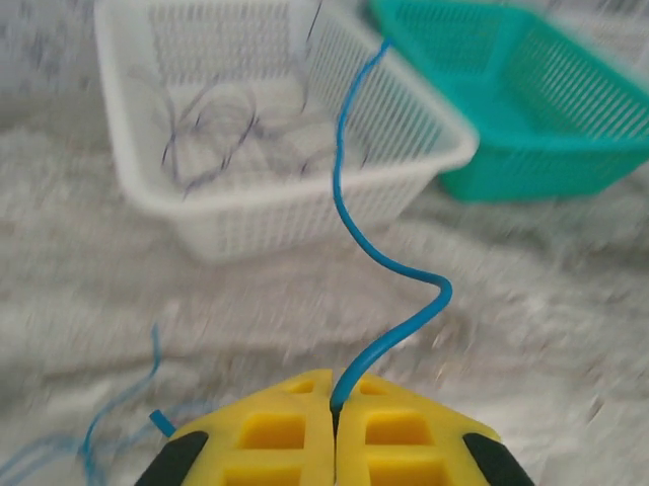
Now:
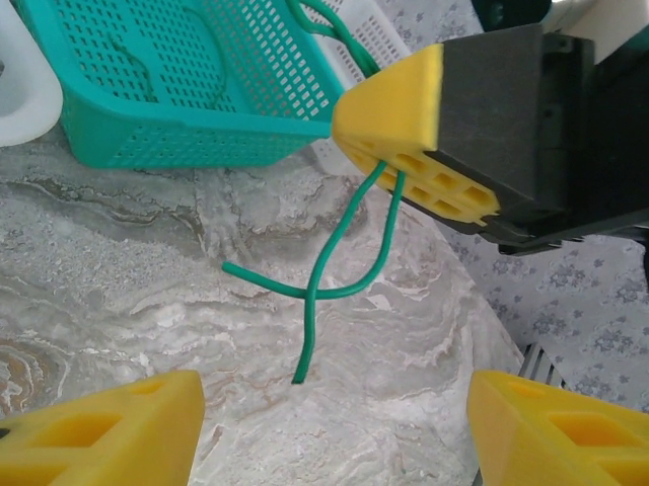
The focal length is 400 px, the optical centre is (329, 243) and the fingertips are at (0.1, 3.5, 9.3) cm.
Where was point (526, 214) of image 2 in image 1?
out of view
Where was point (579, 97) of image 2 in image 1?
out of view
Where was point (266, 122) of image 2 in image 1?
[606, 141]
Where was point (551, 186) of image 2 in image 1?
out of view
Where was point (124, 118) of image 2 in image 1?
[504, 149]
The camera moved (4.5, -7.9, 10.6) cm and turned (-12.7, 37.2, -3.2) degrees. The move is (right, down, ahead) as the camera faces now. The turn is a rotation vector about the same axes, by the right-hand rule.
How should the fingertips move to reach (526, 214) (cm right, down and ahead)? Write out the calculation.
In image 1: out of view, so can't triangulate
Estimated depth ~ 12.8 cm
Right of the camera = (x - centre x) * depth / focal length = (526 - 329) * 12.8 / 400 = 6.3 cm
Down from the camera = (y - centre y) * depth / focal length = (214 - 243) * 12.8 / 400 = -0.9 cm
From the fingertips = (right, down, depth) - fingertips = (6.3, -0.9, 12.8) - (0.1, 3.5, 9.3) = (6.2, -4.4, 3.5) cm
Between the fingers? no
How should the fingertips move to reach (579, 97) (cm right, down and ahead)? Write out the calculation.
In image 1: out of view, so can't triangulate
Estimated depth ~ 12.6 cm
Right of the camera ~ 8.0 cm
Down from the camera ~ -4.7 cm
From the fingertips = (right, down, depth) - fingertips = (8.0, -4.7, 12.6) - (0.1, 3.5, 9.3) = (7.9, -8.2, 3.3) cm
Between the fingers? no
